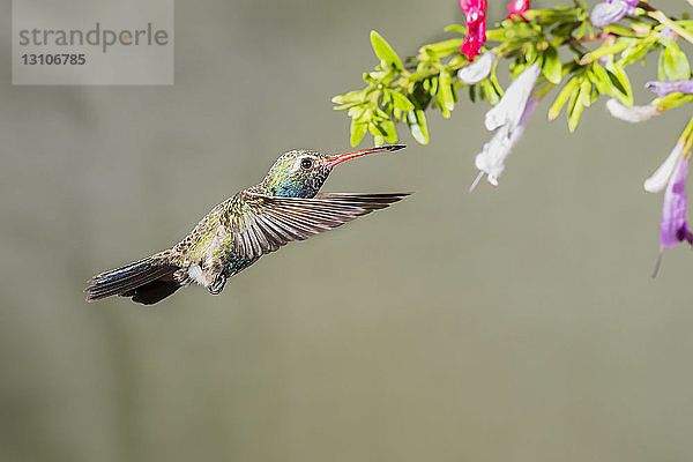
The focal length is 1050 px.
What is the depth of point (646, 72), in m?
0.439
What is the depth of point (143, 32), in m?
0.445
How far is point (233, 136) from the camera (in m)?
0.455
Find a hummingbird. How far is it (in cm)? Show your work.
Pixel: (246, 228)
Opposite edges: (87, 299), (403, 147)
Size in pixels = √((403 − 87)² + (299 − 147)²) = 351 px
Physical size ≈ 10.9 cm
Depth = focal length × physical size ÷ size in pixels = 1050 × 10.9 ÷ 351 = 32.6 cm
